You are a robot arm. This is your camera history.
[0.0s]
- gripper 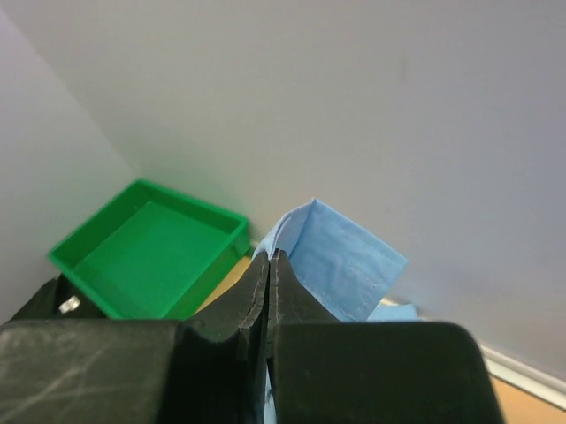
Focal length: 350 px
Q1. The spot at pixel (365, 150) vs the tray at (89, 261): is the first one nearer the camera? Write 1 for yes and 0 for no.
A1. 1

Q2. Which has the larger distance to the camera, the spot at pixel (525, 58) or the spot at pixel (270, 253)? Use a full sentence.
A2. Of the pair the spot at pixel (525, 58) and the spot at pixel (270, 253), the one farther out is the spot at pixel (525, 58).

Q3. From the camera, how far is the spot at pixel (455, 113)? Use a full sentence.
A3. From the lens, the spot at pixel (455, 113) is about 226 mm away.

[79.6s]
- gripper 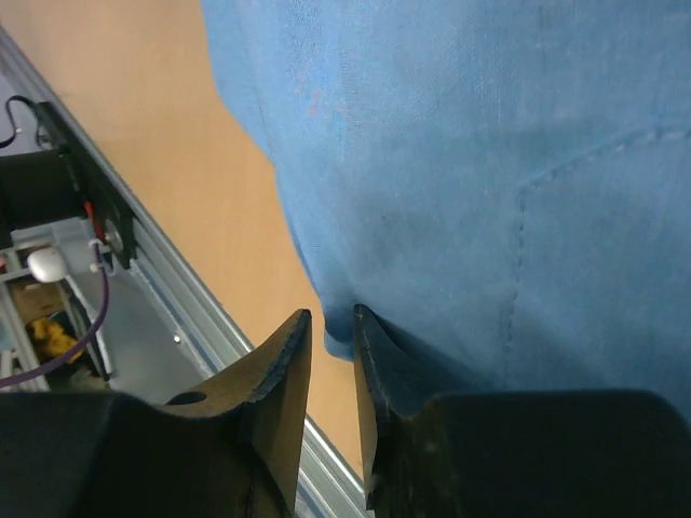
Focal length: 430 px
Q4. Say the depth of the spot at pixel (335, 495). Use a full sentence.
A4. The spot at pixel (335, 495) is at a depth of 224 mm.

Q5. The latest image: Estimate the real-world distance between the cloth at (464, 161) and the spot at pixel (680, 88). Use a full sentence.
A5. The actual distance between the cloth at (464, 161) and the spot at pixel (680, 88) is close to 41 mm.

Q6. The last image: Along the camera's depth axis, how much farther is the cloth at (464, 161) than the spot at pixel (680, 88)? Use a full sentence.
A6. The additional distance from the camera to the cloth at (464, 161), beyond the spot at pixel (680, 88), is 31 mm.

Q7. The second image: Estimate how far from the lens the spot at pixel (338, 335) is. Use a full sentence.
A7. The scene depth at the spot at pixel (338, 335) is 157 mm.

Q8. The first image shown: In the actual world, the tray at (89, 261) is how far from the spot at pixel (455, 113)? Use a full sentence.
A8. In the real scene, the tray at (89, 261) and the spot at pixel (455, 113) are separated by 718 mm, point to point.

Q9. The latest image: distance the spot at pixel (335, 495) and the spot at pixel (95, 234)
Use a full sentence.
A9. As the crow flies, the spot at pixel (335, 495) to the spot at pixel (95, 234) is 312 mm.

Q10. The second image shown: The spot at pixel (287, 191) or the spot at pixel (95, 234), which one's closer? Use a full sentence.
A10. Comparing how far the spot at pixel (95, 234) and the spot at pixel (287, 191) are from the camera, the nearer is the spot at pixel (287, 191).

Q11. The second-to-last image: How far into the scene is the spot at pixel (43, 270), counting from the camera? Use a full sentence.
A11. The scene depth at the spot at pixel (43, 270) is 681 mm.

